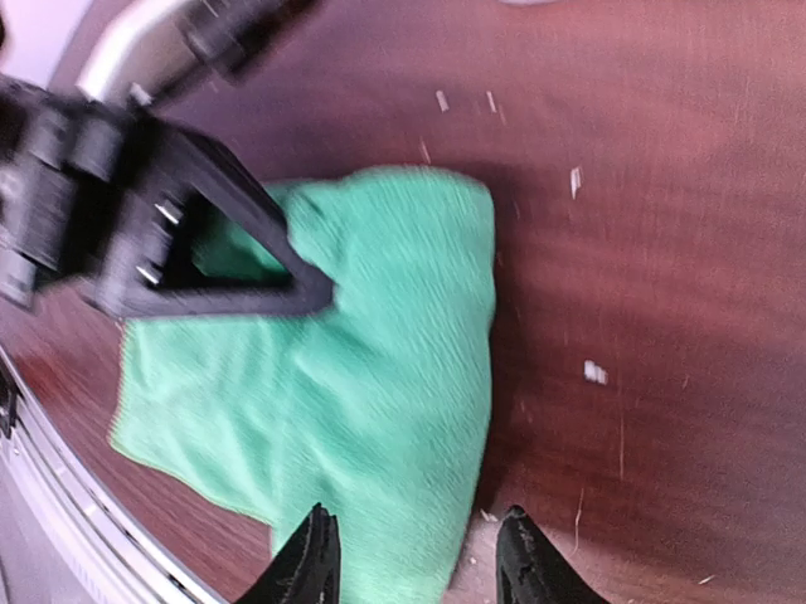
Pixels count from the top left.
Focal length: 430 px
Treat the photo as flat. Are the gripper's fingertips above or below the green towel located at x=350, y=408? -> Below
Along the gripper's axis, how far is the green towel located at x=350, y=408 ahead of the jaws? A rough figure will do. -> 39 millimetres
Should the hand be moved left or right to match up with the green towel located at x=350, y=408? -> Left
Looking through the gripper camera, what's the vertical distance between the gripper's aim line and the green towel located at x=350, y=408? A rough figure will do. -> Up: 7 millimetres
